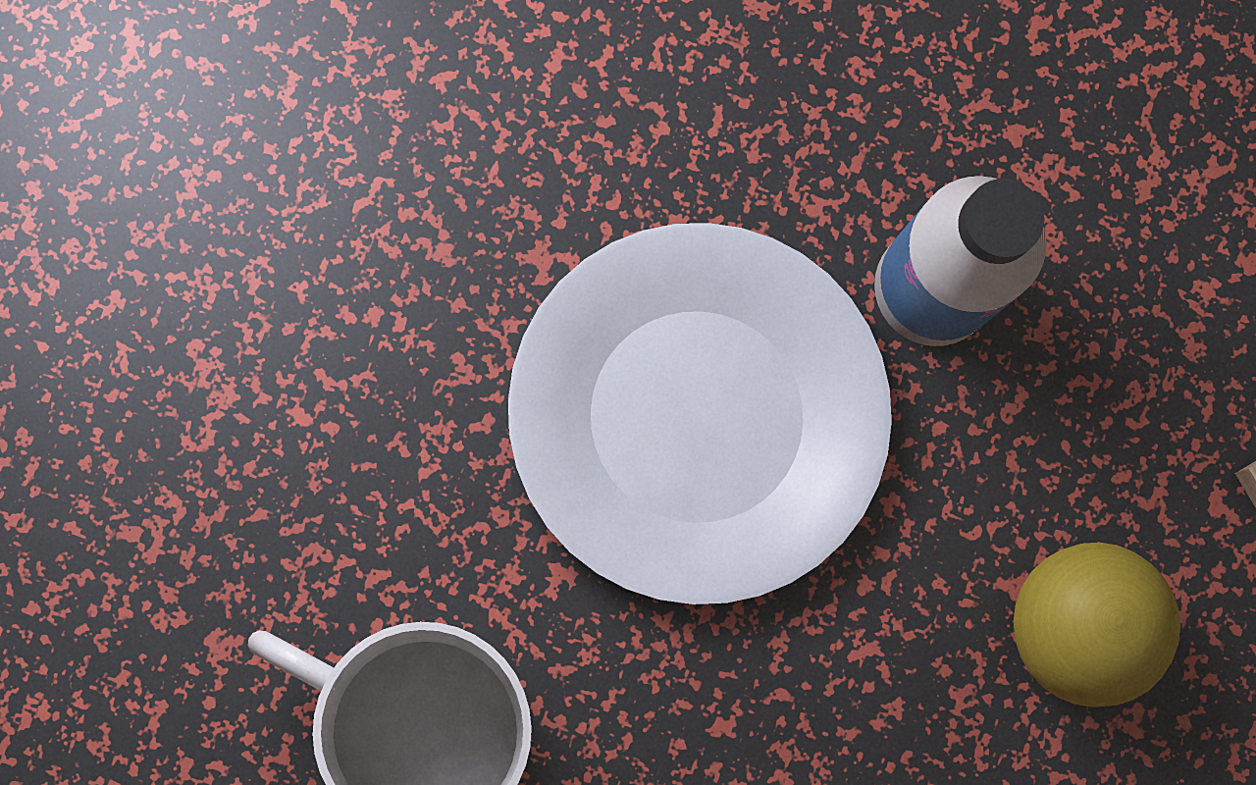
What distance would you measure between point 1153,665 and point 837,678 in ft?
0.428

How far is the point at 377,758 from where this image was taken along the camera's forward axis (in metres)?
0.977

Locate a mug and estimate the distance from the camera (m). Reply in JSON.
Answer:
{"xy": [412, 708], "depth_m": 0.981}

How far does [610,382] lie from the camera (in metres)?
1.007

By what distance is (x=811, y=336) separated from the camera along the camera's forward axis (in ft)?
3.312

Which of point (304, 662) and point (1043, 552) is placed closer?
point (304, 662)

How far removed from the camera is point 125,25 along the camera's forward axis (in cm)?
102.0

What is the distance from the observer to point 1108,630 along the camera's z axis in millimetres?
944

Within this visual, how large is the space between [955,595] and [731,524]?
3.91 inches

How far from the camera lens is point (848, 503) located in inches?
39.11

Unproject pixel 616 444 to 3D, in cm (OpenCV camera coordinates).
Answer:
(-0.5, 2.2, 100.4)

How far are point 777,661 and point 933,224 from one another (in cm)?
20.0

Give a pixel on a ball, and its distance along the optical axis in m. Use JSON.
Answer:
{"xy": [1096, 624], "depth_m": 0.944}

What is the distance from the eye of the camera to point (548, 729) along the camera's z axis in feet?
3.242

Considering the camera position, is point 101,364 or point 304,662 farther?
point 101,364

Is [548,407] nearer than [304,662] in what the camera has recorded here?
No

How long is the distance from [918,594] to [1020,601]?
2.00 inches

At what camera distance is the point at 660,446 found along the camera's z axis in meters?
1.005

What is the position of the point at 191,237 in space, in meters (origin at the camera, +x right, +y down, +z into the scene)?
(-0.183, -0.065, 1.008)
